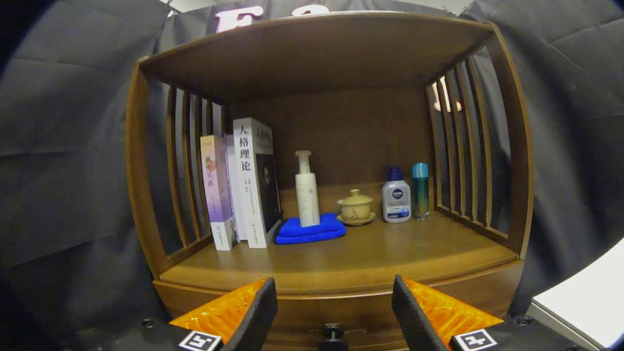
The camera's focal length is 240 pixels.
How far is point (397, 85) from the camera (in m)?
0.55
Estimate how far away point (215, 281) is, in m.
0.28
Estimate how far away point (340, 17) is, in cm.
24.0
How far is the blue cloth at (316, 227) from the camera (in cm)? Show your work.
True span ≈ 12.2 cm
Edges: (279, 233), (342, 224)
Span in pixels = √((342 − 279)² + (233 − 224)²) = 64 px
Distance = focal length × true span ÷ span in pixels = 240 × 12.2 ÷ 64 = 45.8 cm
